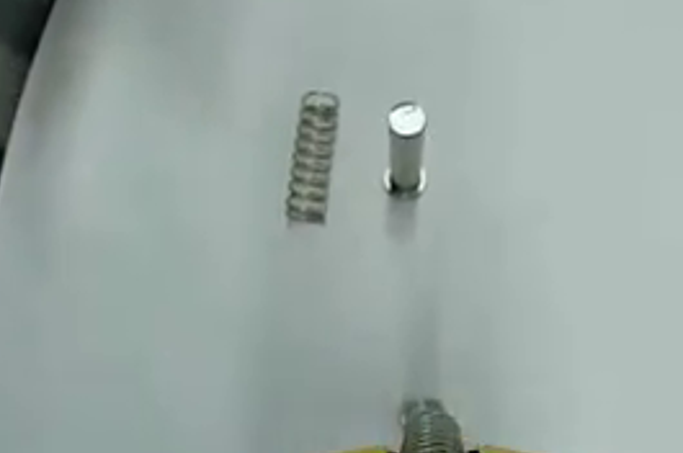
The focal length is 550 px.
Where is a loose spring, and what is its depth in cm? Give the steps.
Position in the image: (310, 153)
Edge pixels: (303, 221), (321, 91)
Span in pixels = √((321 − 303)² + (221 − 91)²) = 131 px
True span ≈ 5.4 cm
Depth = focal length × true span ÷ span in pixels = 550 × 5.4 ÷ 131 = 22.7 cm
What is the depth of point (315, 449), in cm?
18.8
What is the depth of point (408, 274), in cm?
20.8
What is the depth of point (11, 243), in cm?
20.5
